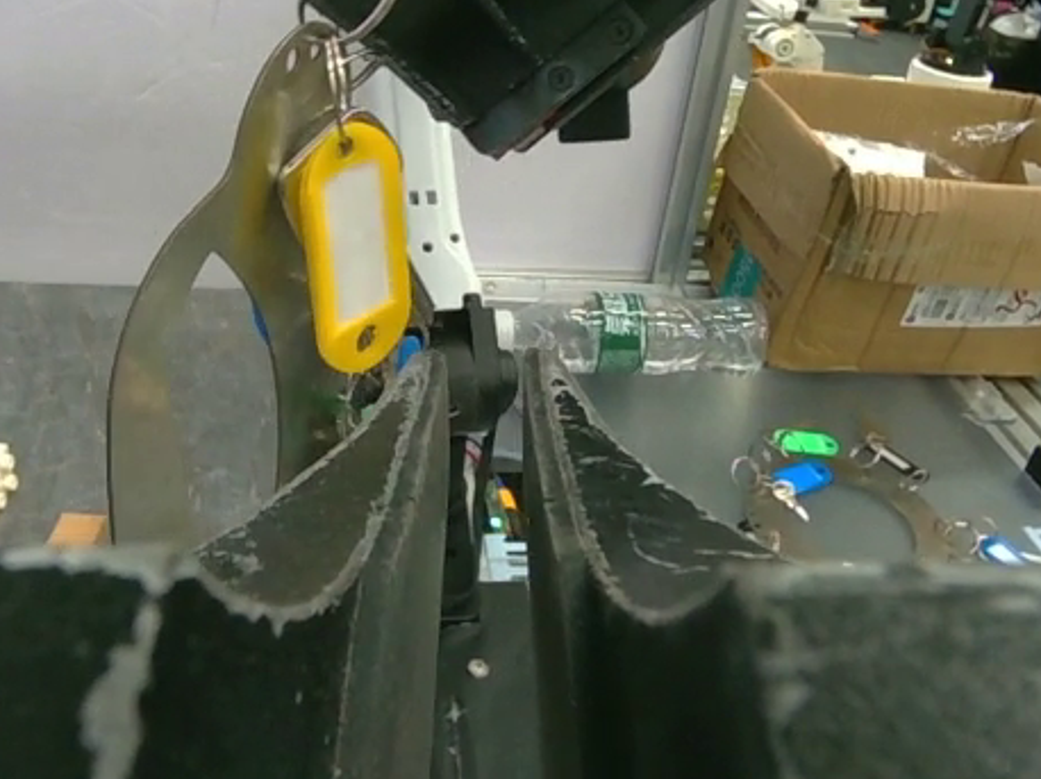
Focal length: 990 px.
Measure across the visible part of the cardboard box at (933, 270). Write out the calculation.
Physical size ≈ 25.6 cm
Edges: (923, 372), (951, 89)
Size in pixels = √((951 − 923)² + (372 − 89)²) = 284 px
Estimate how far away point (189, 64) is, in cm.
77.8
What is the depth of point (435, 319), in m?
0.542
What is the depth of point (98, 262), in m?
0.846
